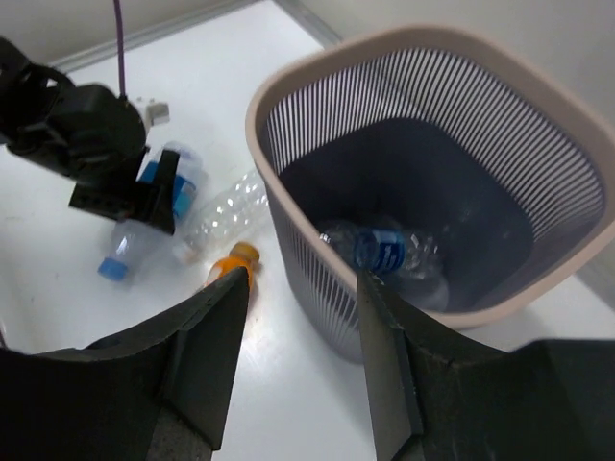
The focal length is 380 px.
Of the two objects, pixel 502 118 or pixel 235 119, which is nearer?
pixel 502 118

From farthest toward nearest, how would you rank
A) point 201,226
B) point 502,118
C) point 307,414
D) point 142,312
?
point 201,226
point 142,312
point 307,414
point 502,118

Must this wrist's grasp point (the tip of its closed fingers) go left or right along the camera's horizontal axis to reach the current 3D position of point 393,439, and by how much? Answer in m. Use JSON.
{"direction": "right", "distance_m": 0.022}

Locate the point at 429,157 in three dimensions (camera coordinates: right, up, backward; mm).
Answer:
(135, 84, -451)

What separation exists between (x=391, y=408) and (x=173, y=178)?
0.462 meters

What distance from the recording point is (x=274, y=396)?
463 millimetres

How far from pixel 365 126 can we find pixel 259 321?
0.937 feet

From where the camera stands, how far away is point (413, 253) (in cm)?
49.7

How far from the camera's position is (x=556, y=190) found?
0.340 metres

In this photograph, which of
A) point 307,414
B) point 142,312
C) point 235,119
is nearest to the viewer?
point 307,414

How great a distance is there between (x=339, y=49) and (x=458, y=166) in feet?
0.654

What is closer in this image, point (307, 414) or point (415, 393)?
point (415, 393)

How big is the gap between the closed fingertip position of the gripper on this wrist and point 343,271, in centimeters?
7.4

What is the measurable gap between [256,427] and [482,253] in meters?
0.337

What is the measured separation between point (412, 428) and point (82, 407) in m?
0.051

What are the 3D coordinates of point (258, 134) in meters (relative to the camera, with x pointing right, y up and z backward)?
(-0.044, 0.070, -0.285)

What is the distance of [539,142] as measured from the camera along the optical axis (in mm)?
339

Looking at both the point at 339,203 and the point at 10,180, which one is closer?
the point at 339,203

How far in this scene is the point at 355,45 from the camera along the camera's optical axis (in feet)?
1.069

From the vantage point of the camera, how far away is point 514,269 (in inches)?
14.04

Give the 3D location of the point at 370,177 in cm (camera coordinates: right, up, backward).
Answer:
(6.9, 6.5, -48.3)

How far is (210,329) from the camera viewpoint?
98 mm

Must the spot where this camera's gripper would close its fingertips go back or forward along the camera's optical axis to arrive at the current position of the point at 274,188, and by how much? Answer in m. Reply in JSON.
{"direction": "forward", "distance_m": 0.099}

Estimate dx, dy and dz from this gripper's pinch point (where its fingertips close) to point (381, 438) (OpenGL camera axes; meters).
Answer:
(0.022, -0.033, 0.057)

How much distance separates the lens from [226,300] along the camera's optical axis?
11.4 centimetres

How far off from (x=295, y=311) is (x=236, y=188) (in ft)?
0.718

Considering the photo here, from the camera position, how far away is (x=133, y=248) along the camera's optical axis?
1.777 ft
